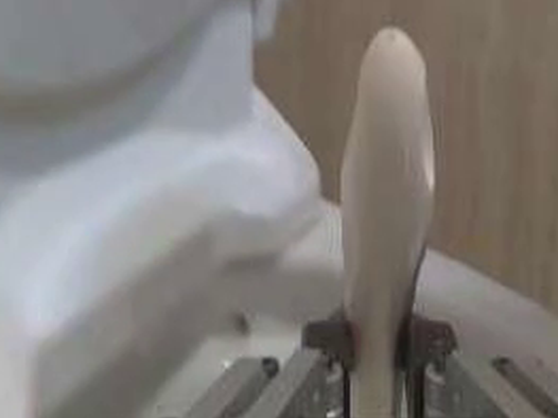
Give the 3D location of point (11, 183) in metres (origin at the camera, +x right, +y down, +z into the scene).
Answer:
(-0.150, -0.012, 0.410)

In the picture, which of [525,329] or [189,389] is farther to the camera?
[189,389]

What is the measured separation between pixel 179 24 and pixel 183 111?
5.8 centimetres

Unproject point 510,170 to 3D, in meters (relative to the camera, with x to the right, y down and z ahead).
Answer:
(0.286, -0.035, 0.820)

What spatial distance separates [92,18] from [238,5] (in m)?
0.16

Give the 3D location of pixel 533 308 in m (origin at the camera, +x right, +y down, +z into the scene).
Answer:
(0.183, 0.054, 0.483)

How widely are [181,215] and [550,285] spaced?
1.765ft

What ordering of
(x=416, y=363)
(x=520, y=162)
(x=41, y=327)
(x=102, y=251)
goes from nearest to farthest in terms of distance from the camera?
1. (x=416, y=363)
2. (x=41, y=327)
3. (x=102, y=251)
4. (x=520, y=162)

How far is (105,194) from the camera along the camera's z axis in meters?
0.46

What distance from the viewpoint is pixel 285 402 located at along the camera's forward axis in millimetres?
143

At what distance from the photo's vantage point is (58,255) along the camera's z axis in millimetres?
416

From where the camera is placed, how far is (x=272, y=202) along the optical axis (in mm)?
528

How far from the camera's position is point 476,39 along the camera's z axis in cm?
79.7

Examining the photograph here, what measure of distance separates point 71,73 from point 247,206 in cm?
15.7

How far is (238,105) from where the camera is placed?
0.56 m

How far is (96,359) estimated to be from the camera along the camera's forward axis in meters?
0.42

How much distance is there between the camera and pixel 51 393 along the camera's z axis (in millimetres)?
390

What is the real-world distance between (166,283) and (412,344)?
0.30m

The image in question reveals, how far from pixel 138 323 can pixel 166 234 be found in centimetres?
4.8

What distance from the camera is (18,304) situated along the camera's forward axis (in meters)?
0.39

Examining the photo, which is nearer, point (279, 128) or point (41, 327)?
point (41, 327)

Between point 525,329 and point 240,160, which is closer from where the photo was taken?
point 525,329

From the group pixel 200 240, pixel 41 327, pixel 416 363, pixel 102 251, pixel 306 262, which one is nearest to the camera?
pixel 416 363
